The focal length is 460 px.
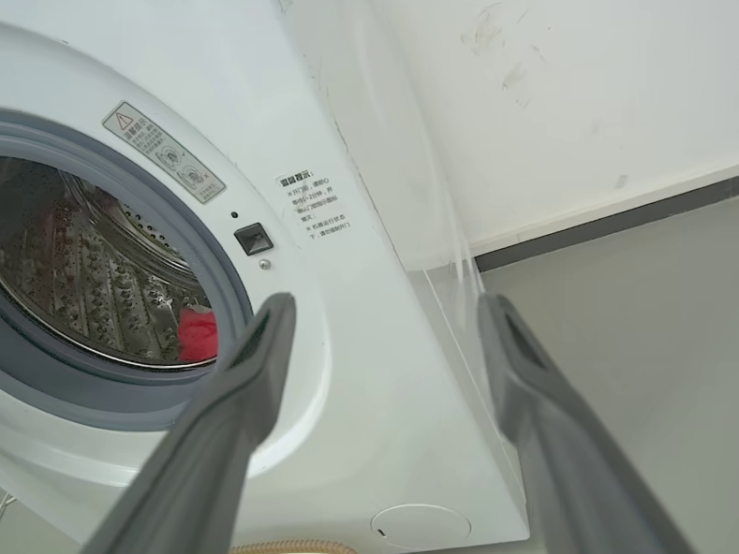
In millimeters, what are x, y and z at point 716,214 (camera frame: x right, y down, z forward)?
(647, -117, 842)

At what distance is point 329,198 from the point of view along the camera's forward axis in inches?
11.74

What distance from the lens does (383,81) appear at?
48.0cm

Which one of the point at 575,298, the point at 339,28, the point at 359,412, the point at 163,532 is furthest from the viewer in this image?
the point at 575,298

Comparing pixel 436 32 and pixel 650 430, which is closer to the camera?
pixel 650 430

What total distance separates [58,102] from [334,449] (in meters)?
0.360

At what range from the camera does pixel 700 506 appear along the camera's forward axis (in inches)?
19.43

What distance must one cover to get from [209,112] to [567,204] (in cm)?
79.7

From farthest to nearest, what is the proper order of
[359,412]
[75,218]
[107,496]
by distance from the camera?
1. [75,218]
2. [107,496]
3. [359,412]

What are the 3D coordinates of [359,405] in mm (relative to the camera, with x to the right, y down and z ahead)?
(-10, 113, 409)

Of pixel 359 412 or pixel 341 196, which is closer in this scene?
pixel 341 196

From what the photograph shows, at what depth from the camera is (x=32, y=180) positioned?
2.065 feet

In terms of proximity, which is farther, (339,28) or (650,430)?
(650,430)

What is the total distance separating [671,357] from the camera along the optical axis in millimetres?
657

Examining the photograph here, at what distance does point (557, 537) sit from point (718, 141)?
982mm

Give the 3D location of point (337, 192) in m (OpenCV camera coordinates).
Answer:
(-0.021, -0.054, 0.296)

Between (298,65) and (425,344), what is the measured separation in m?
0.216

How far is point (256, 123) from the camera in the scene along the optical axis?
27.5 cm

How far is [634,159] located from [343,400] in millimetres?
744

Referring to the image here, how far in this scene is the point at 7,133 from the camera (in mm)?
315

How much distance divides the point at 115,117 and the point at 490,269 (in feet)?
2.750

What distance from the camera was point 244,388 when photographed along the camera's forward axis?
0.275ft

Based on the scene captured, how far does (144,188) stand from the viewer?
329 millimetres
